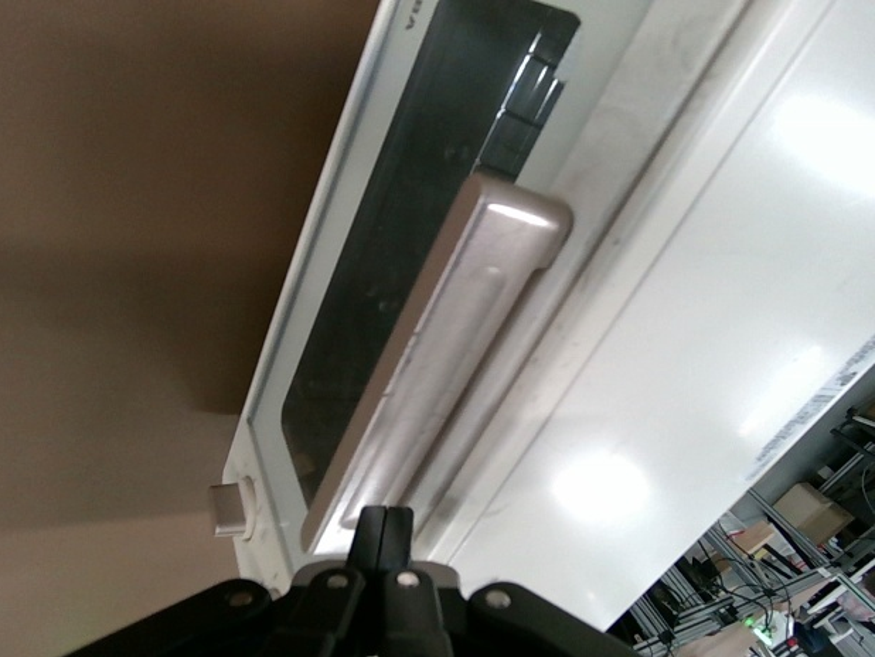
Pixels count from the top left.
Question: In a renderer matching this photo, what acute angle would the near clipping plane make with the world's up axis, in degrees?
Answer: 43 deg

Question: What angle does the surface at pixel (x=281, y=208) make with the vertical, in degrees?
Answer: 90 deg

